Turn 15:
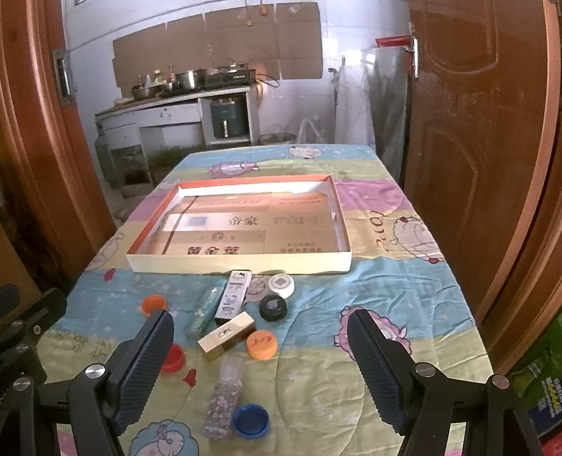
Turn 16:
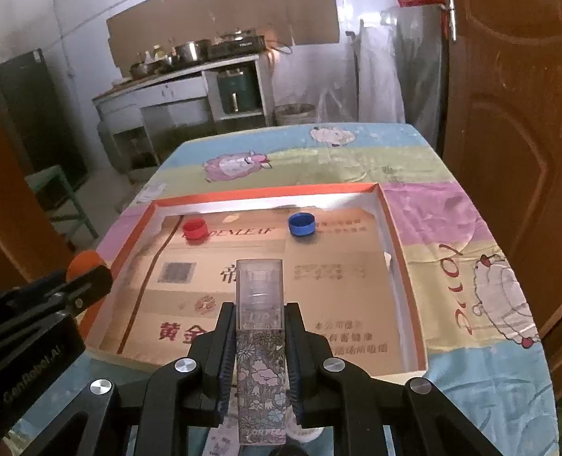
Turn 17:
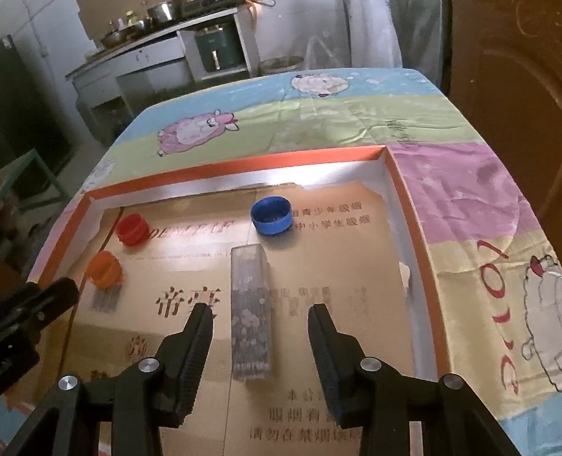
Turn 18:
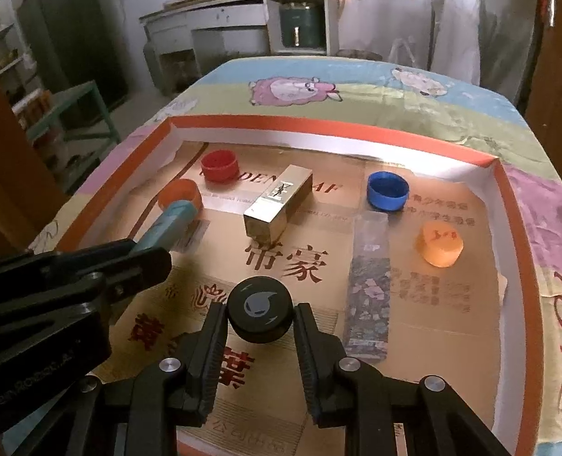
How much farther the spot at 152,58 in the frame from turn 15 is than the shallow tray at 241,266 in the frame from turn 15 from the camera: 1561 mm.
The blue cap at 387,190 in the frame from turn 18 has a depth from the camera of 185 mm.
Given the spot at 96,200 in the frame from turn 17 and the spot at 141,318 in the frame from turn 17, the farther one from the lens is the spot at 96,200 in the frame from turn 17.
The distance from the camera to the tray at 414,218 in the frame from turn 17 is 159 mm.
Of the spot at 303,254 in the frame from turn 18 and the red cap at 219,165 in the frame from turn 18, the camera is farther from the red cap at 219,165 in the frame from turn 18.
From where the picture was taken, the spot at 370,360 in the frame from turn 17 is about 77 mm away.
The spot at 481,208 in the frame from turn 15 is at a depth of 588 mm.
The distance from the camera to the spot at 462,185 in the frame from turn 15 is 690 mm.
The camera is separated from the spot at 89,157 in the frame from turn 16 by 2337 mm.
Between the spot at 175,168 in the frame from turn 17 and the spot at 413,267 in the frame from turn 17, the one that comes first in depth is the spot at 413,267 in the frame from turn 17.
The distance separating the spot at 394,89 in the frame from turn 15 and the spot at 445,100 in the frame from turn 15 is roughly 838 mm.
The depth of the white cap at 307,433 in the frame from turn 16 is 150 mm.
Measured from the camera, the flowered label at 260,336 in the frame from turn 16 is 105 mm away.
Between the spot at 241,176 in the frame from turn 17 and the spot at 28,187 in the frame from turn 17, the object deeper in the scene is the spot at 28,187 in the frame from turn 17.
